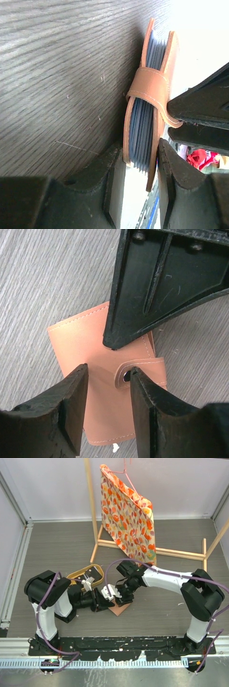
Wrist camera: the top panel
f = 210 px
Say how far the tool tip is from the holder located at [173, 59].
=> 6.2 cm
